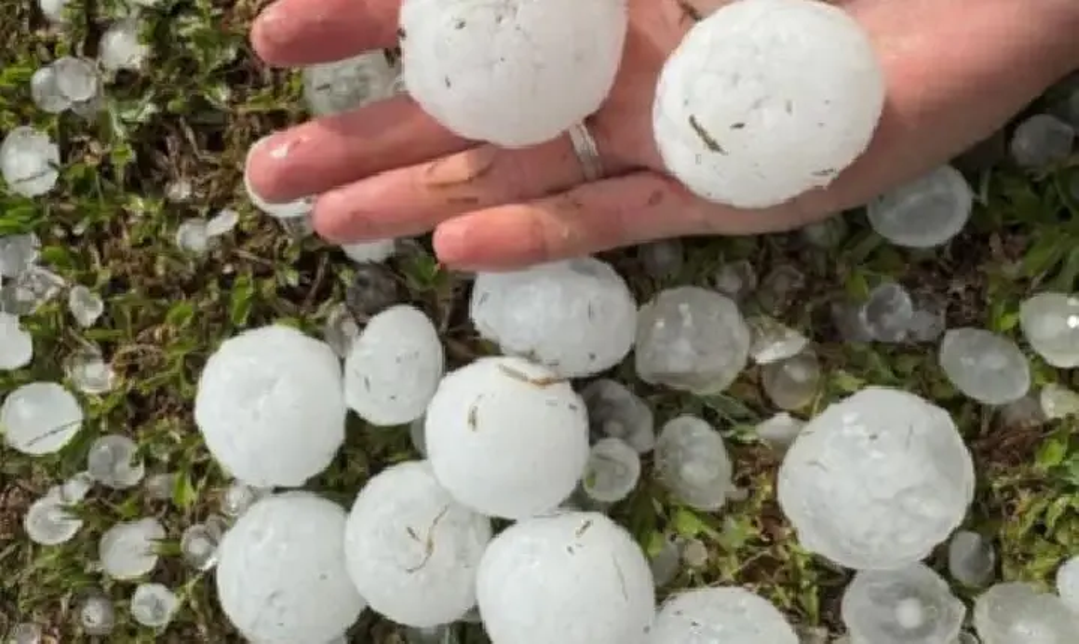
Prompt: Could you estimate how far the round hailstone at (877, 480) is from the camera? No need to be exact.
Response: 0.56 metres.

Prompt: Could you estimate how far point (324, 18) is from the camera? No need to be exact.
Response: 0.58 metres.

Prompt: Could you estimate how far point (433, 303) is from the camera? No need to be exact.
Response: 0.62 metres.

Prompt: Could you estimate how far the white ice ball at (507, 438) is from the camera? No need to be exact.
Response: 0.56 metres.

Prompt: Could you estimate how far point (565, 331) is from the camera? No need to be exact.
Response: 0.58 metres.

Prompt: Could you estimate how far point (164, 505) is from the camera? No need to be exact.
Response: 0.63 metres.

